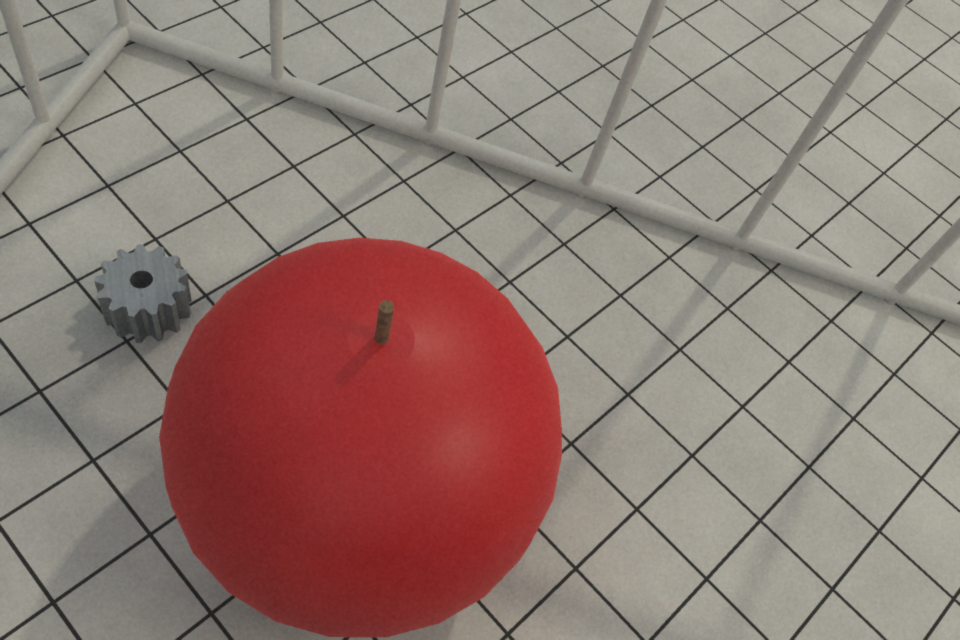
[INFO] closer to viewer the gear near (143, 293) vs the point at (407, 505): point at (407, 505)
[INFO] the point at (499, 5) depth (from camera) (cm): 33
[INFO] estimated depth of the point at (236, 339) (cm): 16
[INFO] closer to viewer the point at (512, 523) vs the point at (849, 72): point at (512, 523)
[INFO] the point at (512, 523)–the point at (545, 371) distance (cm): 3
